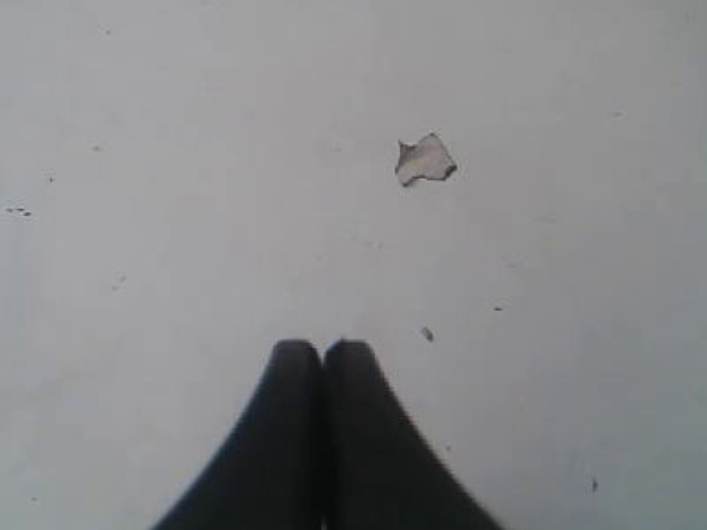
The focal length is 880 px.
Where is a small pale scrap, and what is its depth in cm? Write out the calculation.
Pixel: (425, 161)
Edge pixels: (395, 170), (448, 153)
Span in the image = sqrt((448 - 395)^2 + (170 - 153)^2) = 56 px
Physical span: about 2.0 cm
Distance from the camera = focal length * physical span / span in the image = 880 * 2.0 / 56 = 31.4 cm
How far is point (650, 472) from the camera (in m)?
0.226
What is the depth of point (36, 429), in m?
0.249
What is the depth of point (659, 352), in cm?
24.9
